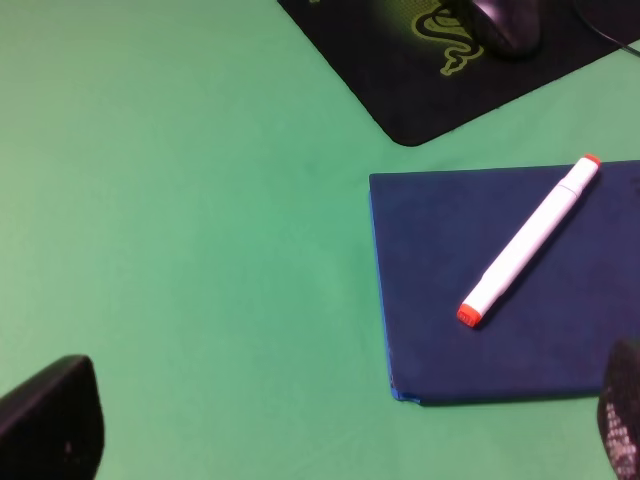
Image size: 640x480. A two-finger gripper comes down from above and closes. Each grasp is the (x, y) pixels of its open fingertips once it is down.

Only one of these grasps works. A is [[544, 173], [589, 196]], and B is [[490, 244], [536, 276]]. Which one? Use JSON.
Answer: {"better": "B", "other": "off_balance"}

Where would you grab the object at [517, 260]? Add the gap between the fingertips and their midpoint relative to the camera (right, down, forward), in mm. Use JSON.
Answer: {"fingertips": [[506, 221], [558, 254]], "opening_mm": 38, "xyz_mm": [134, -4, 395]}

